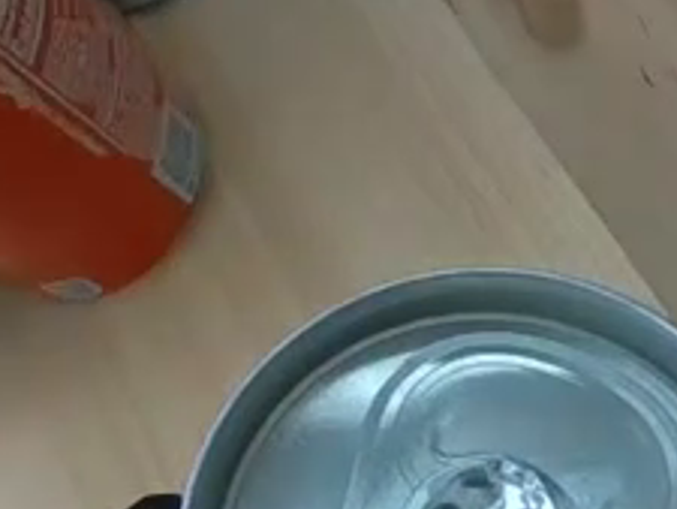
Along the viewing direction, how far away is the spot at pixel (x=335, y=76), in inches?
About 9.4in.

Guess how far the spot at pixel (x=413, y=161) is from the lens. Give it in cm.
22.8cm from the camera.

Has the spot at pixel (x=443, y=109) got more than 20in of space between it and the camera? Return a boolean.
false

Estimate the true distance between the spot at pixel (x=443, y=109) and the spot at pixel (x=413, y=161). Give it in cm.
I get 1.4cm.

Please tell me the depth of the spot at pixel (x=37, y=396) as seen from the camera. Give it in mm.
Its depth is about 237mm.

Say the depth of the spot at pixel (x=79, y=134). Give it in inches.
The depth is 7.2in.

